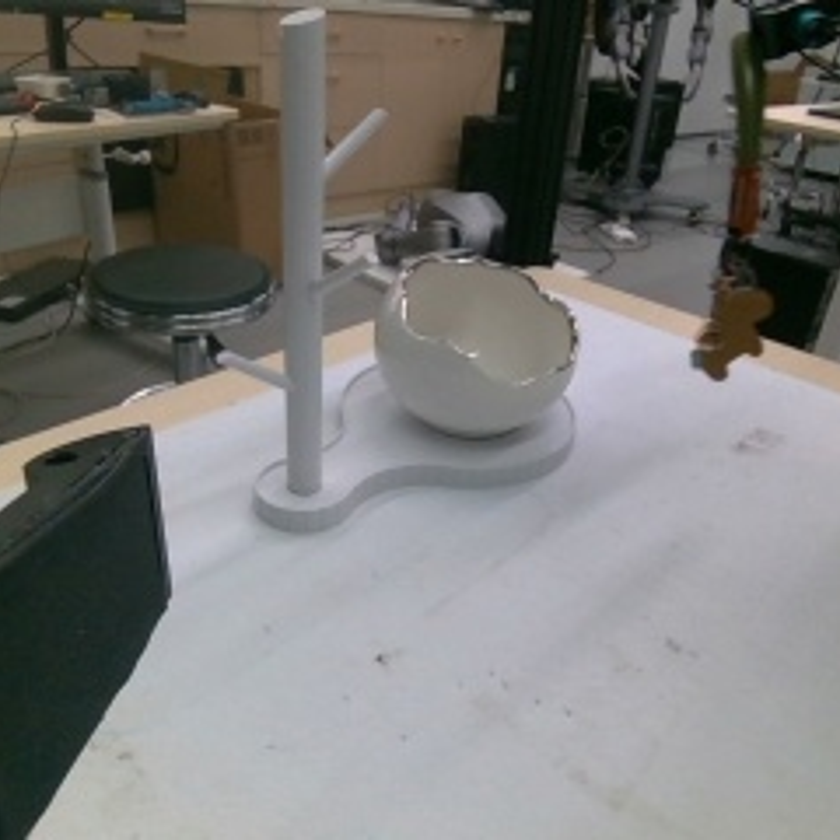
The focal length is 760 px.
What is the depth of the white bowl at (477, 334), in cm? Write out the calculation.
Actual size ≈ 13.4 cm
Opposite edges: (376, 348), (575, 348)
Size in pixels = 575 - 376 = 199 px
Depth = focal length · actual size / size in pixels = 760 · 13.4 / 199 = 51.2 cm
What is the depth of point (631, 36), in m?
3.797
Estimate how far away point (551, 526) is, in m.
0.462
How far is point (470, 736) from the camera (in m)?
0.327
